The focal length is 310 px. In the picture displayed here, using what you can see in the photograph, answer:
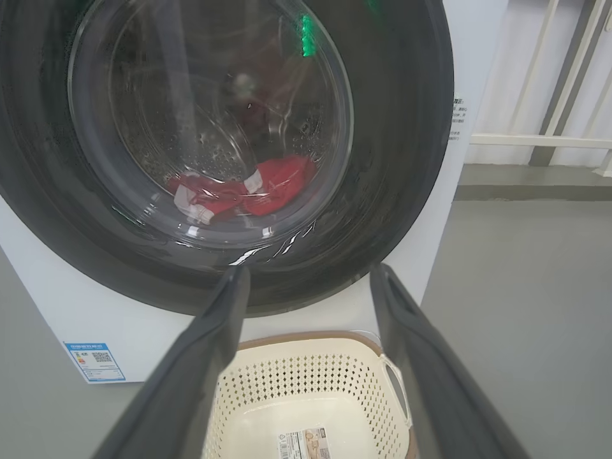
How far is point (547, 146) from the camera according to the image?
4.172 feet

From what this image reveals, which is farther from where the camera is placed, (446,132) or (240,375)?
(240,375)

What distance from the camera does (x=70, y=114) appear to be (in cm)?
31.4

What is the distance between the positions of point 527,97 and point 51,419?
173.2 cm

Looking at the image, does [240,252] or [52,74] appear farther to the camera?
[240,252]

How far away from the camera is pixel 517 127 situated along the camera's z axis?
1275mm

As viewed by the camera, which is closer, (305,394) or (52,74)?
(52,74)

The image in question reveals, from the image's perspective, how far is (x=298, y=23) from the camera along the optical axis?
0.300 meters

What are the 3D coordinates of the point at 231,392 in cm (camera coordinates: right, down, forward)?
(-12.2, 27.0, 51.4)

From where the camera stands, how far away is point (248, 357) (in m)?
0.501

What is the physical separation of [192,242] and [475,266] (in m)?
0.782

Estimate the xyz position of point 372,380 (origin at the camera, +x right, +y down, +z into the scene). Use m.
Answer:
(0.106, 0.241, 0.493)

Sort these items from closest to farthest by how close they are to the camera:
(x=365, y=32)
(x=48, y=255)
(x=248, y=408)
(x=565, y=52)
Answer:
1. (x=365, y=32)
2. (x=48, y=255)
3. (x=248, y=408)
4. (x=565, y=52)

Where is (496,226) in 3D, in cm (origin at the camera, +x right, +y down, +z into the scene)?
(65.0, -0.8, 104.2)

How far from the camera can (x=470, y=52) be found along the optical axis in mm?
304

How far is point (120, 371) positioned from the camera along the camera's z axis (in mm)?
538

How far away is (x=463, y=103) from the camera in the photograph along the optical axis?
33.2 centimetres

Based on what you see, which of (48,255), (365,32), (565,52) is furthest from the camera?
(565,52)

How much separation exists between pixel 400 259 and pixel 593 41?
1318mm

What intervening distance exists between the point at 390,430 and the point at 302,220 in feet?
1.064

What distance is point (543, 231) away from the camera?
101.8cm

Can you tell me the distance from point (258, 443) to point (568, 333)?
697 millimetres

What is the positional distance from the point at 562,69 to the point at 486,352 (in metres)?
1.188
